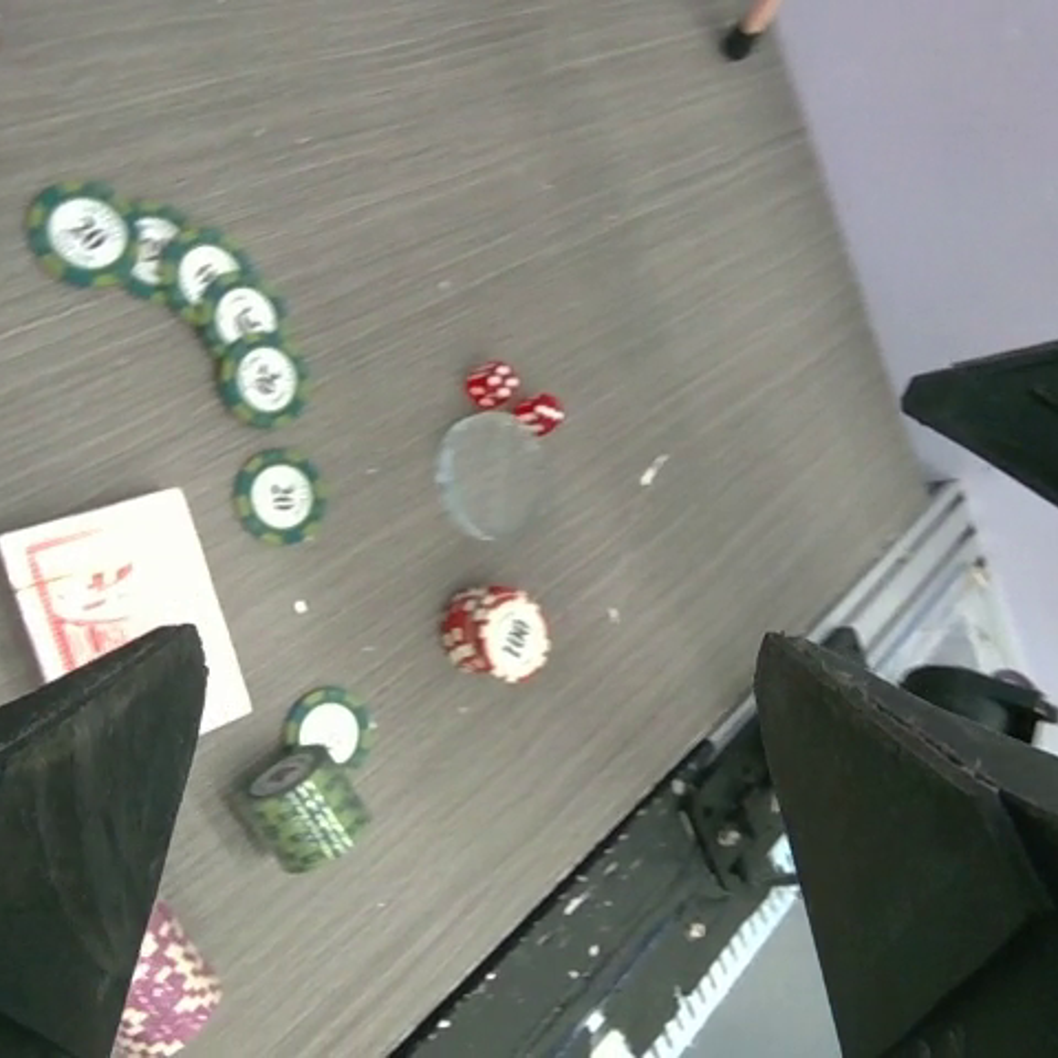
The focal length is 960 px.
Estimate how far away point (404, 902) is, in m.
0.422
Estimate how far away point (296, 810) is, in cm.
35.3
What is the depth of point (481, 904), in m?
0.448
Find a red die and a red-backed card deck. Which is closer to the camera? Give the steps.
Red die: at (490, 380), depth ≈ 46.1 cm
Red-backed card deck: at (106, 567), depth ≈ 33.7 cm
Comparison: 33.7 < 46.1
Closer to the camera: red-backed card deck
